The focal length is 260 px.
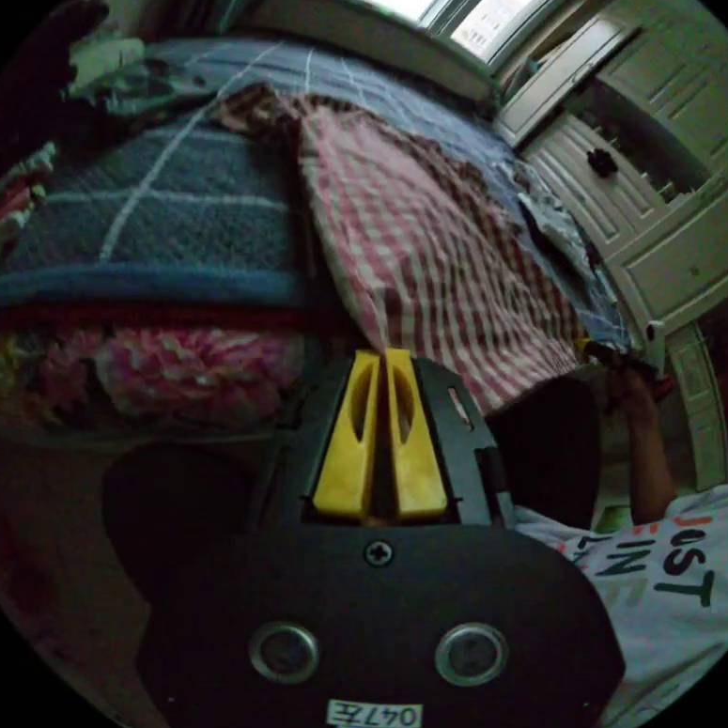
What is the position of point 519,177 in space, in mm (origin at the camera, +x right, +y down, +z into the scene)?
(771, -933, 969)

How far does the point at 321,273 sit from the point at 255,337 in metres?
0.099

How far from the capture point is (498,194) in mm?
798

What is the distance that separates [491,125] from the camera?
1.574 meters

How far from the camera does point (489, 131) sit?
5.032 ft

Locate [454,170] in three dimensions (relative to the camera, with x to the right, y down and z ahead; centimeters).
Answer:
(25.0, -54.9, 59.9)

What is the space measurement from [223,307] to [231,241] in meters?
0.080

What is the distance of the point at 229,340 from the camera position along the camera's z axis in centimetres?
21.5

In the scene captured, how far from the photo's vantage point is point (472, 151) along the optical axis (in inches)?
37.87

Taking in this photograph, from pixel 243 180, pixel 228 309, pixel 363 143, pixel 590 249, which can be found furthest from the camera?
pixel 590 249

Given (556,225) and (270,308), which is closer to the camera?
(270,308)

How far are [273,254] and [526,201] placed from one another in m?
1.111

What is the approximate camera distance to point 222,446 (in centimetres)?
22.6

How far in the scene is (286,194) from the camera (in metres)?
0.296

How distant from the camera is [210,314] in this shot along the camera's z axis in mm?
209

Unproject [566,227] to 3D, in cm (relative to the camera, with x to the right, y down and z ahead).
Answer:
(86.8, -57.9, 82.8)

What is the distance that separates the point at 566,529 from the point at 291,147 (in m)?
0.810

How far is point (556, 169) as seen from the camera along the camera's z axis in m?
1.227

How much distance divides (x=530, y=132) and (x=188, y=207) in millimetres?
2380

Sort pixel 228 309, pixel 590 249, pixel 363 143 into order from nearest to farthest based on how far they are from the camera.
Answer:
pixel 228 309 → pixel 363 143 → pixel 590 249

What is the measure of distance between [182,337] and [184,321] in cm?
1.5

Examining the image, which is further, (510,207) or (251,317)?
(510,207)

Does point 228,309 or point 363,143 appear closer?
point 228,309
